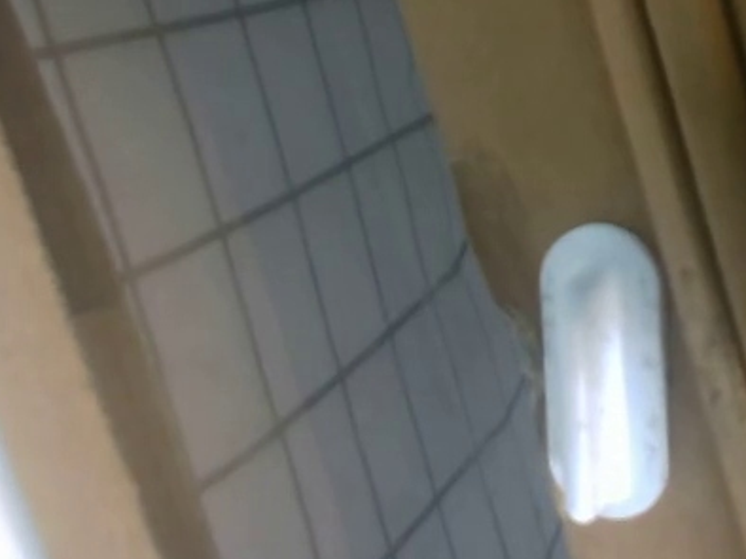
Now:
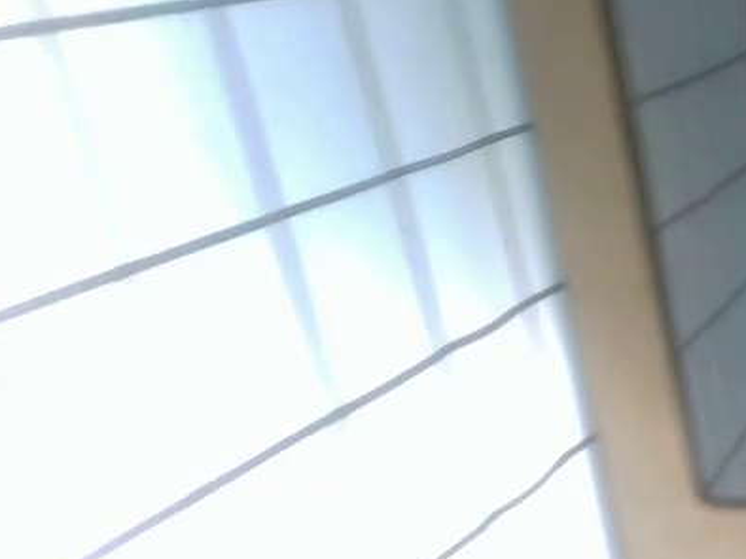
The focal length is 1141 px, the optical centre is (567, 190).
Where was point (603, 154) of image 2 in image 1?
[62, 388]
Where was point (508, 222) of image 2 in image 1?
out of view
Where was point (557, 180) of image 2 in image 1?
[10, 430]
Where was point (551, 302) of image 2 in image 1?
out of view
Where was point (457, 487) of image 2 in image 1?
out of view
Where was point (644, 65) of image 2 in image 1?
[90, 243]
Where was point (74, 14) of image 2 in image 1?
out of view
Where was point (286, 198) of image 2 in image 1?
out of view
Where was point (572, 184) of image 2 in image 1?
[31, 436]
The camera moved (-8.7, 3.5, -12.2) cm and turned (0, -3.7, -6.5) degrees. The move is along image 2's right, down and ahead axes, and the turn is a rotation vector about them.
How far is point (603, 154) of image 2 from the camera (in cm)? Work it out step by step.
Match in image 1: (62, 388)
Lens distortion: small
Corrected for the turn = (62, 388) rotated by (0, 3.7, 6.5) degrees = (129, 330)
Shift in x = 129 - 603 = -474 px
Pixels from centre = 129 - 567 = -438 px
Depth = (focal length * move right - pixels from centre * move ahead) / shift = (1141 * (-8.7) - (-438) * (-12.2)) / (-474) = (-9926.7 - 5343.6) / (-474) = -15270.3 / (-474) = 32.2 cm
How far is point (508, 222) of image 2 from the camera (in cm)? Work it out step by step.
Match in image 1: out of view, so can't triangulate
Estimated depth: about 33.0 cm
